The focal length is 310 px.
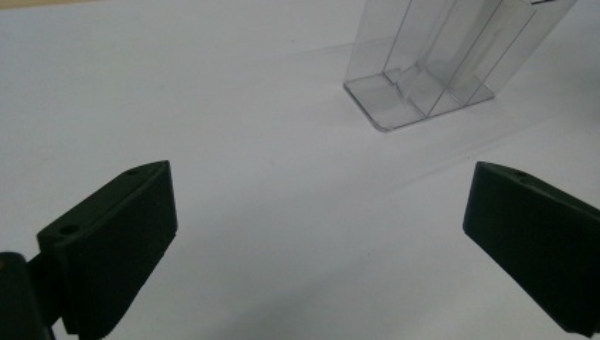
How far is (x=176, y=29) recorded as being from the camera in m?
0.27

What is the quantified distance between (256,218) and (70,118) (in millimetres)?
141

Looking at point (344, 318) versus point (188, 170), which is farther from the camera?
point (188, 170)

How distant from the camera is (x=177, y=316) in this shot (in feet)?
0.46

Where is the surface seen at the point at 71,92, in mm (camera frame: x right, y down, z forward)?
(-158, -54, 211)

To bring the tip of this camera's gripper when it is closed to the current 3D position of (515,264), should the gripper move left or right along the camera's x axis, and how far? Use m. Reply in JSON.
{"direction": "right", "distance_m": 0.048}

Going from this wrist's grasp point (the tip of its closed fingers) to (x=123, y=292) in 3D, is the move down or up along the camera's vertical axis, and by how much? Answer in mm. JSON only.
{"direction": "down", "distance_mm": 26}

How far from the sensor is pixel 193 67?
24.2cm

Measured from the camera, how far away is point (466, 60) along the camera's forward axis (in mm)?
196

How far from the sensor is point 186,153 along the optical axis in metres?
0.19

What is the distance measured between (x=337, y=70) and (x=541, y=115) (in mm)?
177

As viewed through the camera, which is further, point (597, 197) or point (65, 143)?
point (597, 197)

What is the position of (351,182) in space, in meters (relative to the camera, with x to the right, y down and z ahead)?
(0.033, 0.007, 0.195)

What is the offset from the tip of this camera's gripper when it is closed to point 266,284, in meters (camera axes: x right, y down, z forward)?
(-0.027, 0.055, 0.041)

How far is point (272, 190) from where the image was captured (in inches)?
7.28

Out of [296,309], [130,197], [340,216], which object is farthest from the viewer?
[340,216]

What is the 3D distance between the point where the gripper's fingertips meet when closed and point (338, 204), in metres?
0.08

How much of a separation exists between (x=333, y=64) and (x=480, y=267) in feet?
0.62

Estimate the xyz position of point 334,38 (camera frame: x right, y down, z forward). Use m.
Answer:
(0.032, -0.124, 0.289)

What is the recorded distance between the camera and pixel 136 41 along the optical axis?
252 mm

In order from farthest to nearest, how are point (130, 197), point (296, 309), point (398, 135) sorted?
point (398, 135)
point (296, 309)
point (130, 197)

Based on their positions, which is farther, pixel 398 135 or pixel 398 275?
pixel 398 135

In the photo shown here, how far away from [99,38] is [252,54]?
0.408ft

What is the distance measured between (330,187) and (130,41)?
206 mm

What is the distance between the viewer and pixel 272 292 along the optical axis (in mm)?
151

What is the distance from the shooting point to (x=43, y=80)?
21.5 centimetres

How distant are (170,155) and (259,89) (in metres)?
0.09
